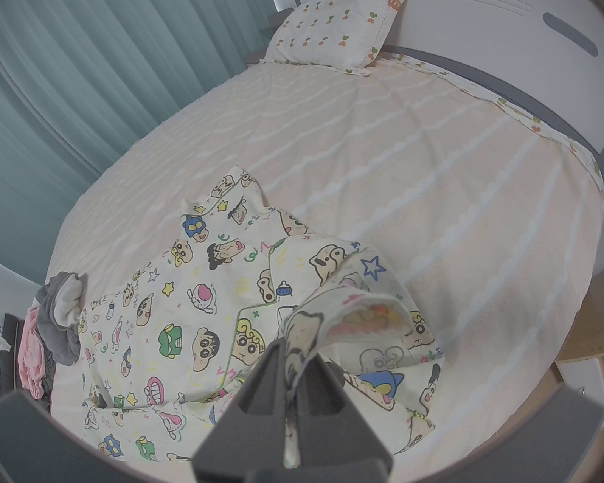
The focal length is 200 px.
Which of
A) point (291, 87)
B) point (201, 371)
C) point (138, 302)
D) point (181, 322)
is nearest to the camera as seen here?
point (201, 371)

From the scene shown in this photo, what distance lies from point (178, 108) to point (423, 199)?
4.947ft

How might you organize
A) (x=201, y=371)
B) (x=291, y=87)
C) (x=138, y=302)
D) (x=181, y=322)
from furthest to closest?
(x=291, y=87) → (x=138, y=302) → (x=181, y=322) → (x=201, y=371)

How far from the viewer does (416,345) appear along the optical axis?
16.3cm

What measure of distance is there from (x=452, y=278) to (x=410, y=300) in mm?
56

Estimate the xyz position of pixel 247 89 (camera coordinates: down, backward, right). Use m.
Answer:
(-0.577, -0.605, -0.196)

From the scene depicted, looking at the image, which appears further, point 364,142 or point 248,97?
point 248,97

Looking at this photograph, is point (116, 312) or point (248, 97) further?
point (248, 97)

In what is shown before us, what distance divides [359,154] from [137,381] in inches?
19.34

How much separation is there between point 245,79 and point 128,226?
78.4 cm

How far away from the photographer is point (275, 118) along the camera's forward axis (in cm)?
41.6

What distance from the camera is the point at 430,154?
260 mm

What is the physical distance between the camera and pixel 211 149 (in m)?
0.422

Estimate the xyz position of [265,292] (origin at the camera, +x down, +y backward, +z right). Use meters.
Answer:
(0.060, -0.225, -0.043)

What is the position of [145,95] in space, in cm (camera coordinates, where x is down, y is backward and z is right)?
(-92.7, -81.1, -96.8)

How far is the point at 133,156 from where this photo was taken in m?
0.673

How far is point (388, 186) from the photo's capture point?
10.06 inches

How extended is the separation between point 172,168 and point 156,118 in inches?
39.53

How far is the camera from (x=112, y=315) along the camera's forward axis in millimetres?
264

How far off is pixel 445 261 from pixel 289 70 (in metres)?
0.798

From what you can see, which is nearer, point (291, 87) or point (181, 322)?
point (181, 322)

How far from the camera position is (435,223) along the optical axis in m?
0.215

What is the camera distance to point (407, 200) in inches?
9.42
